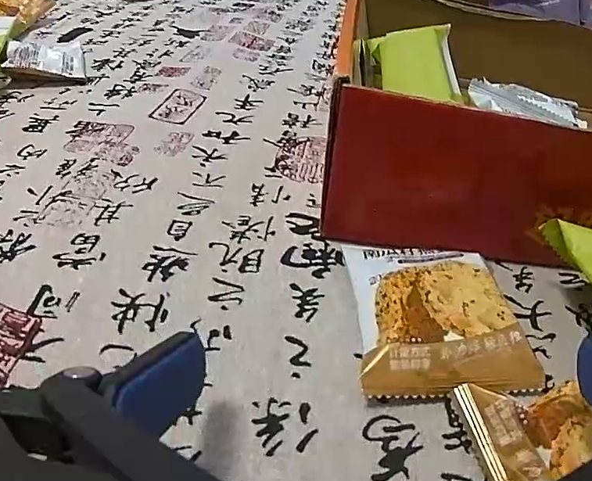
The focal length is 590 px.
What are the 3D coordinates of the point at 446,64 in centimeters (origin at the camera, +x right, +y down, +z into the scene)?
(7.9, -9.5, 29.7)

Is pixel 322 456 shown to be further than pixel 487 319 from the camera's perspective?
No

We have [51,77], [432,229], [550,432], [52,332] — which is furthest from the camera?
[51,77]

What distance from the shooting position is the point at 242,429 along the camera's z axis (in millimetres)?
168

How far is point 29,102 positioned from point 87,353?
0.21m

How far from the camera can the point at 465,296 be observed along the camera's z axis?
0.655ft

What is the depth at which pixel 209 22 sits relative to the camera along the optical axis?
1.650ft

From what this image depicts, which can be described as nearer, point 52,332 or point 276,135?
point 52,332

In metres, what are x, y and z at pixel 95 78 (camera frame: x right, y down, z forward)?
(-0.139, -0.106, 0.371)

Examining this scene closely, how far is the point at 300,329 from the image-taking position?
205 millimetres

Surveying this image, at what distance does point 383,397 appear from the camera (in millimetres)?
182

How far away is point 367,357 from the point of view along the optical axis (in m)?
0.18

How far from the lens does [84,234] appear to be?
0.23 metres

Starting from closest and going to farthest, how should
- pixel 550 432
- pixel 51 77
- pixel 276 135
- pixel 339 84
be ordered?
pixel 550 432 < pixel 339 84 < pixel 276 135 < pixel 51 77

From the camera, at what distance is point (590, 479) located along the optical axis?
0.204 ft

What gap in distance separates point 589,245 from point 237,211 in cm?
14.9

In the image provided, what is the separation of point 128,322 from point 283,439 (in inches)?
2.72

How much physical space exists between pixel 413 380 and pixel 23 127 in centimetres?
25.3

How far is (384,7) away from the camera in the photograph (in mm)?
398

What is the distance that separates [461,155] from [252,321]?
10.0cm

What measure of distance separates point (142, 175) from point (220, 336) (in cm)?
11.3

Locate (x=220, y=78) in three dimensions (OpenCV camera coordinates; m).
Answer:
(-0.054, -0.110, 0.390)

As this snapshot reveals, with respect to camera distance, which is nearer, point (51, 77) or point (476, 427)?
point (476, 427)
